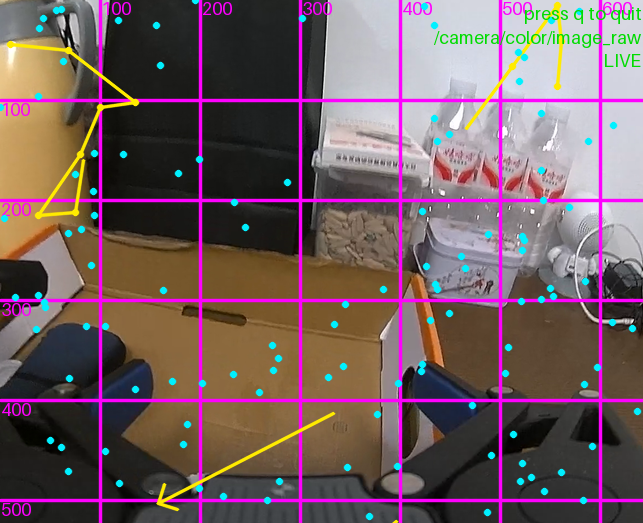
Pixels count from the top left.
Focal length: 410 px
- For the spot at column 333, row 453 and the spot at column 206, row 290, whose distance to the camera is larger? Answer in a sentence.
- The spot at column 206, row 290 is further.
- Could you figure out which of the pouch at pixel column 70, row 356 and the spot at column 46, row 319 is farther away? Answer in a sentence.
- The more distant is the spot at column 46, row 319.
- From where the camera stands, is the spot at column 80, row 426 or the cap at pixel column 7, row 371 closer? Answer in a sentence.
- The spot at column 80, row 426 is nearer.
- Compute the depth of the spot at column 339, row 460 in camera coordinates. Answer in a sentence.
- It's about 235 mm away.
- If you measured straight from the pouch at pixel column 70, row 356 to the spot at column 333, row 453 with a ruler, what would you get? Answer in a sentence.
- It comes to 187 mm.
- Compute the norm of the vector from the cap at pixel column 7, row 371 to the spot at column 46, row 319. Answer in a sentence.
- I get 77 mm.
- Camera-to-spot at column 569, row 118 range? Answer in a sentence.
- It's 444 mm away.
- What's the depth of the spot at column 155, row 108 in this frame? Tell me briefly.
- 409 mm from the camera.
